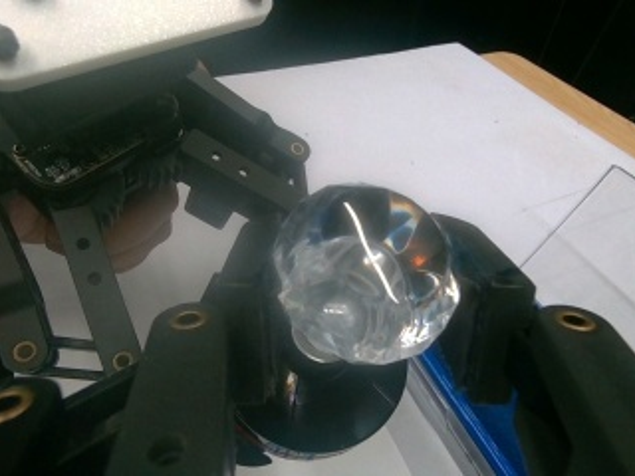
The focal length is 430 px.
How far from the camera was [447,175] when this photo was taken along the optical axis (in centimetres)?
35.1

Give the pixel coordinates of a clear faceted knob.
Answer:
(362, 272)

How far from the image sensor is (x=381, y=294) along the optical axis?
7.5cm

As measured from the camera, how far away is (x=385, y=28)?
3.889 feet

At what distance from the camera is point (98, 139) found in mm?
133

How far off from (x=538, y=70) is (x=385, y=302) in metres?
0.58

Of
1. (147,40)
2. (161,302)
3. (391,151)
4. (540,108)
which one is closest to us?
(147,40)

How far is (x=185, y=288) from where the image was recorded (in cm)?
25.7

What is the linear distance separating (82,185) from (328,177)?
22.2 centimetres

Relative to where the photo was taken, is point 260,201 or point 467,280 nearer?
point 467,280

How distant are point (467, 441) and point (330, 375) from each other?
135mm

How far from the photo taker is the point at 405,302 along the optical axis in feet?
0.25

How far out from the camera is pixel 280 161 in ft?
0.54

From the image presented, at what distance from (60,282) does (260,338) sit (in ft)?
0.74

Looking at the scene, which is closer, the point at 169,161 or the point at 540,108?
the point at 169,161

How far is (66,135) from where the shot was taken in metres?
0.13

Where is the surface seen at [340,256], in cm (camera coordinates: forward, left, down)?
(7.7, -0.4, 0.3)

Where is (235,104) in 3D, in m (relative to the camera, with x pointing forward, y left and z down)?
(0.159, 0.030, -0.049)
